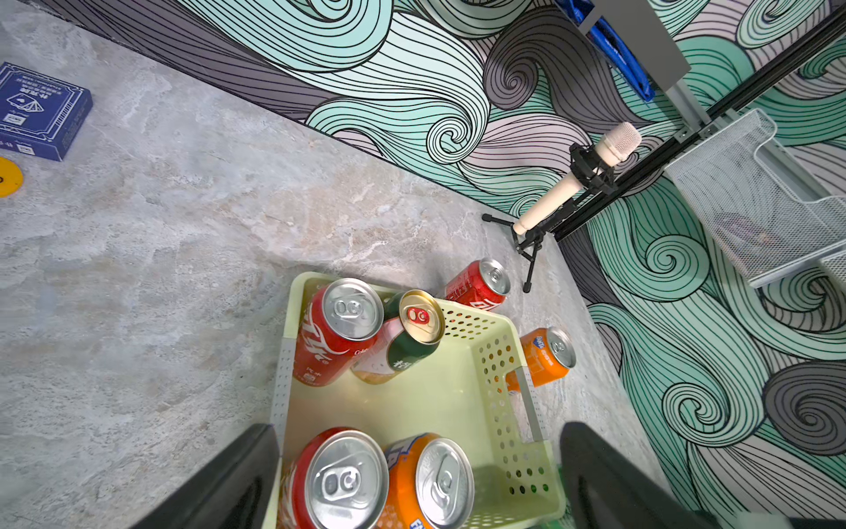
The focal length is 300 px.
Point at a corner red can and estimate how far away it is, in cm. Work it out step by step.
Pixel: (480, 287)
Endpoints: (457, 275), (509, 290)
Span in the image = sqrt((509 - 457)^2 + (290 - 275)^2) = 54 px
Physical span ≈ 7.0 cm
Distance = focal length * physical span / span in the image = 300 * 7.0 / 54 = 38.9 cm
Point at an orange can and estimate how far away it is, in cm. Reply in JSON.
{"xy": [547, 344], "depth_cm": 38.0}
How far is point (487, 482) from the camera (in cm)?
35.8
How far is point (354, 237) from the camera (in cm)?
44.9
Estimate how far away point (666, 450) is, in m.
0.632
